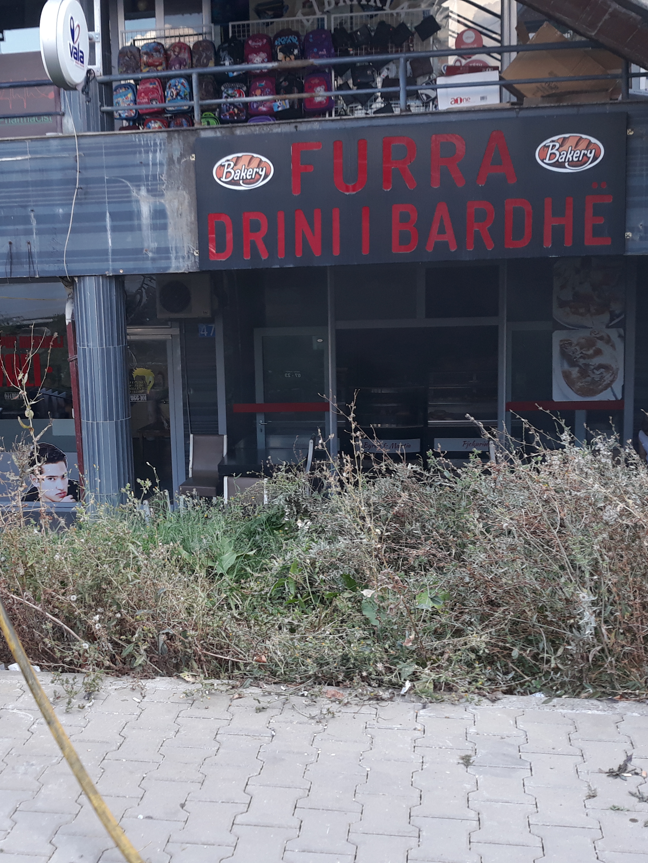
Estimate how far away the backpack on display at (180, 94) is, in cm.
813.3
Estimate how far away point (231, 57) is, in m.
8.352
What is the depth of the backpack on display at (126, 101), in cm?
803.9
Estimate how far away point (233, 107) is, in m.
8.102
